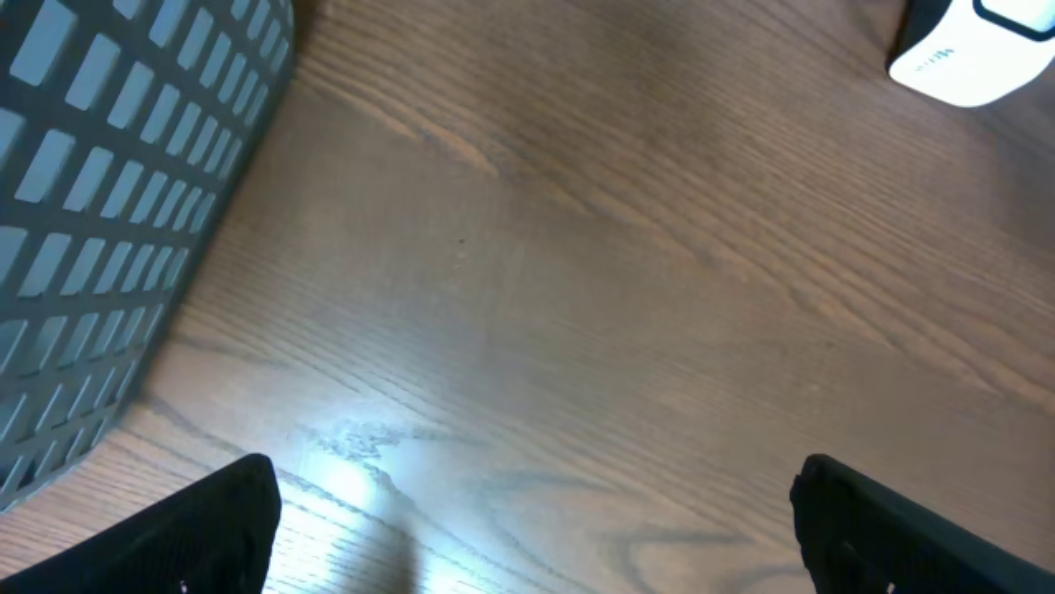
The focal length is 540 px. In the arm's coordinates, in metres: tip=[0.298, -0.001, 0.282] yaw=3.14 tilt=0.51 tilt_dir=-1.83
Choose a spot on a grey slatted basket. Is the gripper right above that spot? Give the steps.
Grey slatted basket: at (144, 81)
Spot straight below the gripper: (469, 358)
Offset right in the picture ≈ -0.138 m
Offset up in the picture ≈ 0.123 m
Picture right, in the arm's axes = (cos(yaw), sin(yaw)) = (cos(3.14), sin(3.14)) = (-1.000, 0.002)
Picture up, in the arm's axes = (-sin(yaw), cos(yaw)) = (-0.002, -1.000)
Move = offset right × picture right + offset up × picture up = -0.138 × (-1.000, 0.002) + 0.123 × (-0.002, -1.000) = (0.138, -0.123) m
Target = tip + move = (0.298, -0.001) + (0.138, -0.123) = (0.436, -0.124) m
Distance to move = √(0.138² + (-0.123)²) = 0.185 m
Lined up (within 0.02 m)? 0.185 ≥ 0.02, so no
